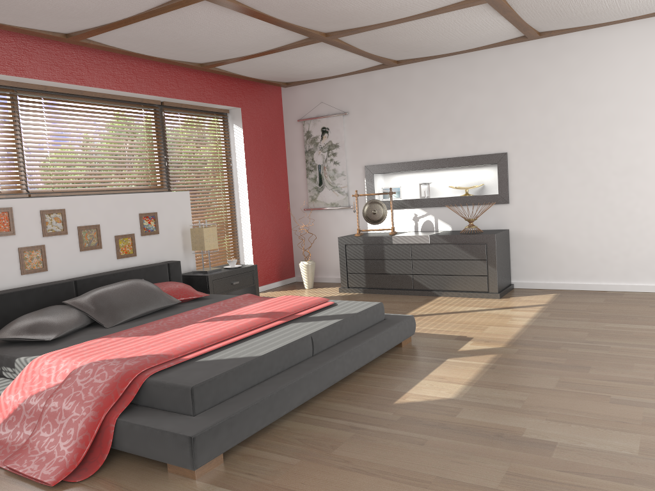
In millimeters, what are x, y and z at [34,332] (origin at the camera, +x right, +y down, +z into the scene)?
(-1749, 517, 3384)

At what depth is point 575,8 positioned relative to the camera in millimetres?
4222

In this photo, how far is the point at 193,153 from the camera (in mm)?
5944

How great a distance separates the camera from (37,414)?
8.69 feet

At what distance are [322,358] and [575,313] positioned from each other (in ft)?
8.06

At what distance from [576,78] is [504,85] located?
26.0 inches

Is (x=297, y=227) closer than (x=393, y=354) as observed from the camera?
No

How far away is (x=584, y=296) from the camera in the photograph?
515 centimetres

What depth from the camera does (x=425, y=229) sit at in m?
6.20

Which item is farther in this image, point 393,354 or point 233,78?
point 233,78

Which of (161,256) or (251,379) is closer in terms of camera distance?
(251,379)

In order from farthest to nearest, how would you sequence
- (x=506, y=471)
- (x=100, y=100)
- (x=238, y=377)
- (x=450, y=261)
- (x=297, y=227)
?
(x=297, y=227), (x=450, y=261), (x=100, y=100), (x=238, y=377), (x=506, y=471)

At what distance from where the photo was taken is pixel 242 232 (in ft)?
21.4

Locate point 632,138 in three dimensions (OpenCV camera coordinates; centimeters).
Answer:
(272, -96, 507)

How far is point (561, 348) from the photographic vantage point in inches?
143

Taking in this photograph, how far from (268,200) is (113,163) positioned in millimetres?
2023

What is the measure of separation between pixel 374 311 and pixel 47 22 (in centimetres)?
291

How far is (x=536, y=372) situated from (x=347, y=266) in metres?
3.11

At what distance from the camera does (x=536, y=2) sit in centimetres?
413

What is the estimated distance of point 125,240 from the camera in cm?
488

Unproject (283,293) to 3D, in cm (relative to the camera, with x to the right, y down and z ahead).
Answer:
(-49, 54, 636)

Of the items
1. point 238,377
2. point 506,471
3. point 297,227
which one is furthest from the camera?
point 297,227

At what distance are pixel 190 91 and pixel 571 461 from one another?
15.8 feet
